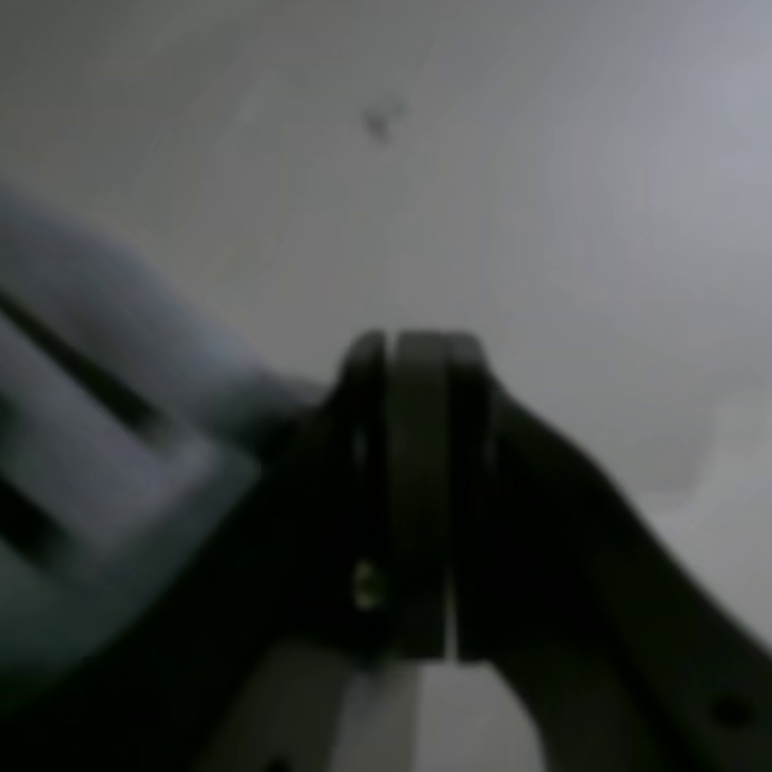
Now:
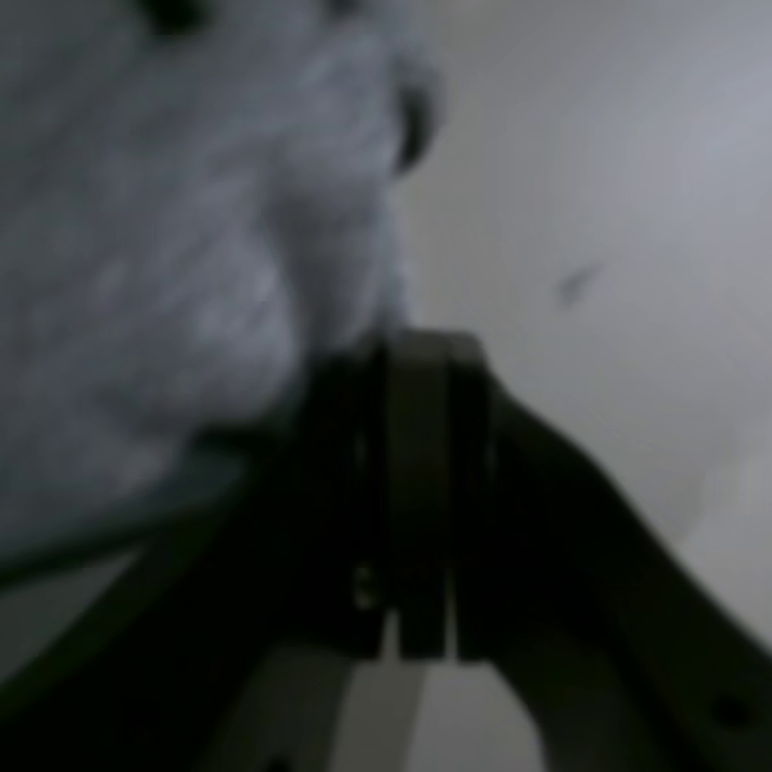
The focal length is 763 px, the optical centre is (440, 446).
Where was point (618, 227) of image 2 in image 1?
[403, 43]
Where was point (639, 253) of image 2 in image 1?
[427, 67]
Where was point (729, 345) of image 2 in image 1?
[529, 151]
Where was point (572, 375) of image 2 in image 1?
[373, 193]
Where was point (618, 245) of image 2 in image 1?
[405, 61]
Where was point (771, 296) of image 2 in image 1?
[567, 99]
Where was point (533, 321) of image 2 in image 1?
[328, 143]
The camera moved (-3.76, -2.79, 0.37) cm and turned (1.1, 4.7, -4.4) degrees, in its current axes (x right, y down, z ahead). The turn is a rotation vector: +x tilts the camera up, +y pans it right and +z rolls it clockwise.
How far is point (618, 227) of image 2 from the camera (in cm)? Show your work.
In image 1: (403, 43)
Lens distortion: small
Without the rotation = (403, 43) rotated by (-1.1, -4.7, 4.4) degrees = (371, 55)
Shift in x = 371 − 618 = -247 px
Pixels from centre = 371 − 440 = -69 px
Depth = (focal length × move right − pixels from centre × move ahead) ÷ shift = (763 × (-3.76) − (-69) × 0.37) ÷ (-247) = (-2868.88 − (-25.53)) ÷ (-247) = -2843.35 ÷ (-247) = 11.5 cm
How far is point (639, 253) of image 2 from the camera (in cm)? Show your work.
In image 1: (427, 67)
Lens distortion: small
Without the rotation = (427, 67) rotated by (-1.1, -4.7, 4.4) degrees = (393, 82)
Shift in x = 393 − 639 = -246 px
Pixels from centre = 393 − 440 = -47 px
Depth = (focal length × move right − pixels from centre × move ahead) ÷ shift = (763 × (-3.76) − (-47) × 0.37) ÷ (-246) = (-2868.88 − (-17.39)) ÷ (-246) = -2851.49 ÷ (-246) = 11.6 cm
